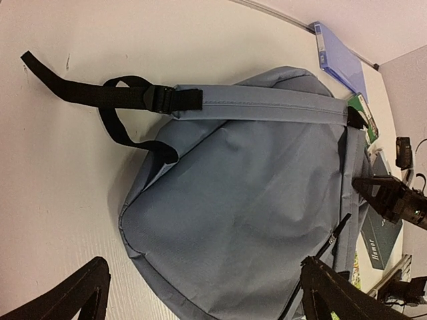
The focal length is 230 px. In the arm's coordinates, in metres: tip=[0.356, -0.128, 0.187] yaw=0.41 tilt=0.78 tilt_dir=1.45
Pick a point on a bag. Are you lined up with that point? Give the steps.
Bag: at (253, 193)
Spot straight below the gripper: (142, 232)
Gap right in the picture: about 0.137 m
Gap up in the picture: about 0.044 m
Picture right, in the arm's axes = (cos(yaw), sin(yaw)) = (cos(0.41), sin(0.41)) = (0.917, 0.399)
Picture up, in the arm's axes = (-sin(yaw), cos(yaw)) = (-0.399, 0.917)
Move = gap right * picture right + gap up * picture up = 0.137 * (0.917, 0.399) + 0.044 * (-0.399, 0.917) = (0.108, 0.095) m
New position = tip + move = (0.356, -0.128) + (0.108, 0.095) = (0.464, -0.033) m
Length of the move = sqrt(0.108^2 + 0.095^2) = 0.144 m
Lined up (within 0.02 m)? 0.144 >= 0.02, so no
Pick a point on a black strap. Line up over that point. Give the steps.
Black strap: at (113, 93)
Spot straight below the gripper: (142, 232)
Gap right in the picture: about -0.042 m
Gap up in the picture: about 0.155 m
Picture right, in the arm's axes = (cos(yaw), sin(yaw)) = (cos(0.41), sin(0.41)) = (0.917, 0.399)
Picture up, in the arm's axes = (-sin(yaw), cos(yaw)) = (-0.399, 0.917)
Move = gap right * picture right + gap up * picture up = -0.042 * (0.917, 0.399) + 0.155 * (-0.399, 0.917) = (-0.100, 0.125) m
New position = tip + move = (0.356, -0.128) + (-0.100, 0.125) = (0.256, -0.003) m
Length of the move = sqrt((-0.100)^2 + 0.125^2) = 0.160 m
Lined up to begin with (within 0.02 m)? 0.160 >= 0.02, so no
